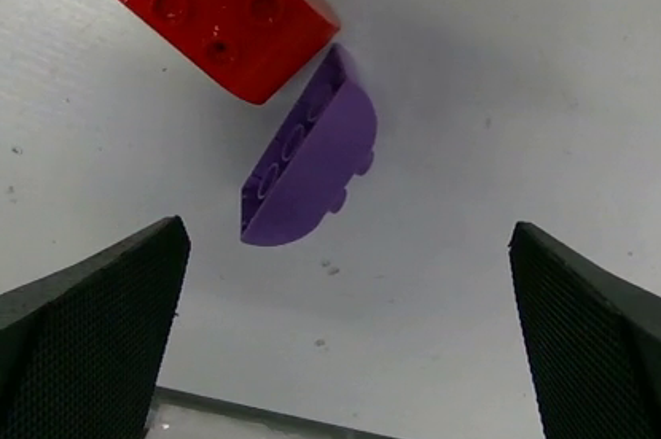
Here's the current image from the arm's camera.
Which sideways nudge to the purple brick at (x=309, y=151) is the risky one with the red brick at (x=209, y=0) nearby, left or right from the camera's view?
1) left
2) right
1
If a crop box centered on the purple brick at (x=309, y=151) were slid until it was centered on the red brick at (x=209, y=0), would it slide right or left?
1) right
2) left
2
